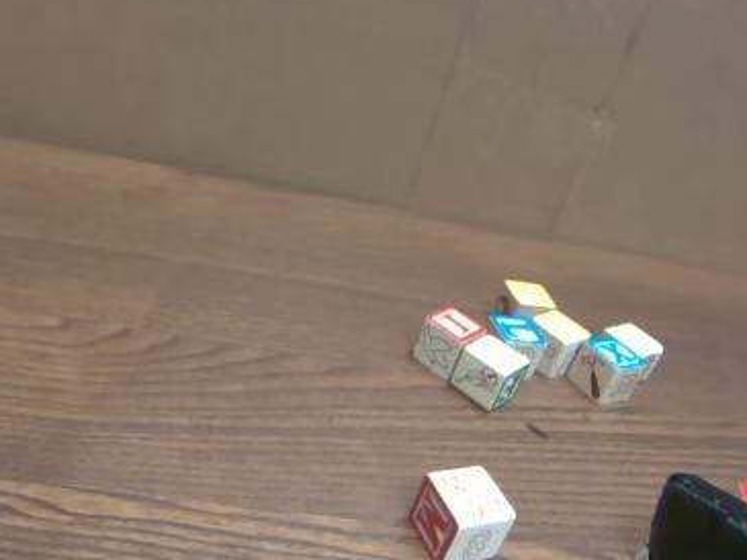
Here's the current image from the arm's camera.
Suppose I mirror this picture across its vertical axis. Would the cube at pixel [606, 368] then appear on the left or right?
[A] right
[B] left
B
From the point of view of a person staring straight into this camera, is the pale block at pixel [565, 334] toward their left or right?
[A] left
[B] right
A
